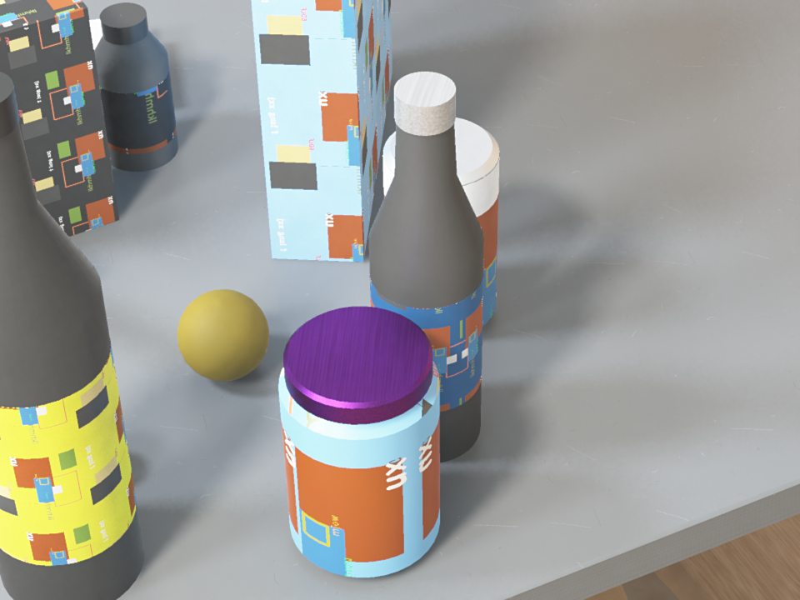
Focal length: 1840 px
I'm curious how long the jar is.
around 0.142 meters
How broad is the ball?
around 0.052 meters
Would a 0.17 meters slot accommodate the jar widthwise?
yes
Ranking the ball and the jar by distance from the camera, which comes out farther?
the ball
